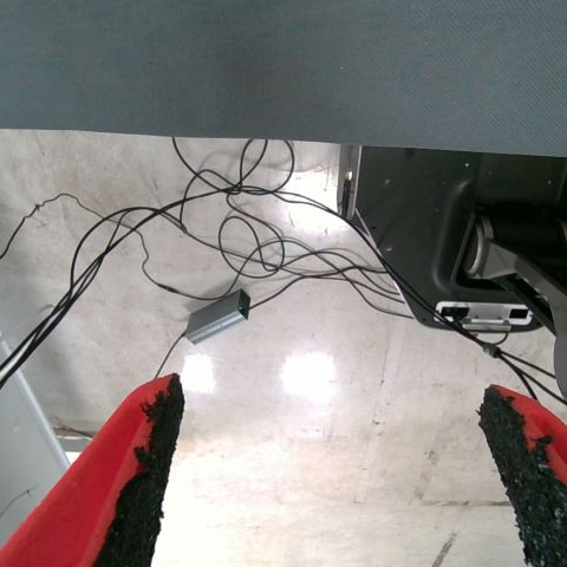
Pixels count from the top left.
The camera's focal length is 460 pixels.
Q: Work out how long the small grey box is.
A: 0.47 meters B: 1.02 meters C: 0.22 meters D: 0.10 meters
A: C: 0.22 meters
